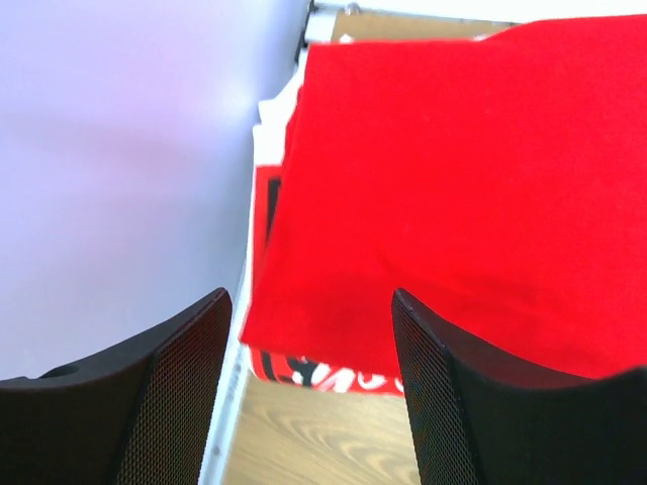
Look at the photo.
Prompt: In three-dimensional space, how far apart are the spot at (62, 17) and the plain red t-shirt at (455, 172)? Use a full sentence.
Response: The spot at (62, 17) and the plain red t-shirt at (455, 172) are 21.6 centimeters apart.

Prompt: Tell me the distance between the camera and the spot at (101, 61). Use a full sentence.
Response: From the lens, the spot at (101, 61) is about 20.0 centimeters away.

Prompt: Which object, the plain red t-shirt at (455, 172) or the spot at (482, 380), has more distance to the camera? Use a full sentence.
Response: Comparing the plain red t-shirt at (455, 172) with the spot at (482, 380), the object at greater depth is the plain red t-shirt at (455, 172).

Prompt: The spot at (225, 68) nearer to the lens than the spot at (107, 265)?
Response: no

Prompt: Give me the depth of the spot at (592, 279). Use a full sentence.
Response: In this image, the depth of the spot at (592, 279) is roughly 21.3 centimeters.

